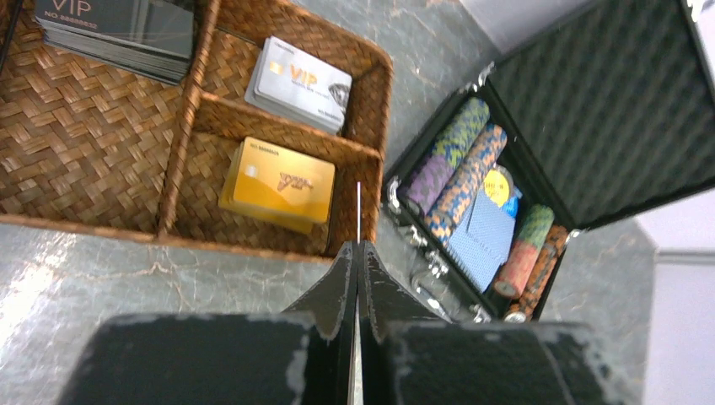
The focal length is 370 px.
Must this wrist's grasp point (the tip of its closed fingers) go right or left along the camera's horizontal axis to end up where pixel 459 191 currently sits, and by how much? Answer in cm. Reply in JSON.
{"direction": "right", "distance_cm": 10.9}

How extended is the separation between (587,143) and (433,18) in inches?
10.38

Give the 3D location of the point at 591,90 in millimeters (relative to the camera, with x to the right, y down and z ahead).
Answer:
(281, -140, 447)

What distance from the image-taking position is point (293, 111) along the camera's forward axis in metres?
0.330

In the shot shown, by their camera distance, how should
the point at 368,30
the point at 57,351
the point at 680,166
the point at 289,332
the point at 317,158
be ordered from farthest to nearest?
1. the point at 680,166
2. the point at 368,30
3. the point at 317,158
4. the point at 57,351
5. the point at 289,332

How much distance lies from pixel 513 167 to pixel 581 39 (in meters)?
0.169

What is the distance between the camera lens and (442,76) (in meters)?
0.478

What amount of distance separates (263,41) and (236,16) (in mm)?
36

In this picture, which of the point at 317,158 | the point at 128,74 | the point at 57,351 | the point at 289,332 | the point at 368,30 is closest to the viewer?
the point at 289,332

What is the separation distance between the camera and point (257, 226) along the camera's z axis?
1.051ft

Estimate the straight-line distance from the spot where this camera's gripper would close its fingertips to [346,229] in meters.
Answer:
0.183

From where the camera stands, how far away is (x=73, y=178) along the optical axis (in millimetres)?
251

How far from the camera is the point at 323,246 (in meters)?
0.354

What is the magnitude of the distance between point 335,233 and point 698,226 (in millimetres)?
811

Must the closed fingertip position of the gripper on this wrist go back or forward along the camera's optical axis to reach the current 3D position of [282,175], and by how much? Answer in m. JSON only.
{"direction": "forward", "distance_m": 0.162}

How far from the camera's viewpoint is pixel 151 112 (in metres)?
0.281

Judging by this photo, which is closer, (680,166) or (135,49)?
(135,49)

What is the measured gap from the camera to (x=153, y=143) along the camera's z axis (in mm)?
280

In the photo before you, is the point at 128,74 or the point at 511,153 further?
the point at 511,153

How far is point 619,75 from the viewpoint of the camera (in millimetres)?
429

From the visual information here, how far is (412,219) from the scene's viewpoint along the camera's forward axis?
0.379 metres

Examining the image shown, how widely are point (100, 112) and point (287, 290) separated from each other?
202 mm

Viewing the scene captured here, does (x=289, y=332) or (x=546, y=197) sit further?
(x=546, y=197)

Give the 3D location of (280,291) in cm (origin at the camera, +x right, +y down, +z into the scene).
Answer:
(-7.5, 7.9, 32.9)

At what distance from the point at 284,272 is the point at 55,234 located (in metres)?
0.168

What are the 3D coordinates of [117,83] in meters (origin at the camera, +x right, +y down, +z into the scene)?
(-0.183, -0.090, 0.269)

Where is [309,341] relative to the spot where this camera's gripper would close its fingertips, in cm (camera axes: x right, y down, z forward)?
(-0.3, -0.5, -11.4)
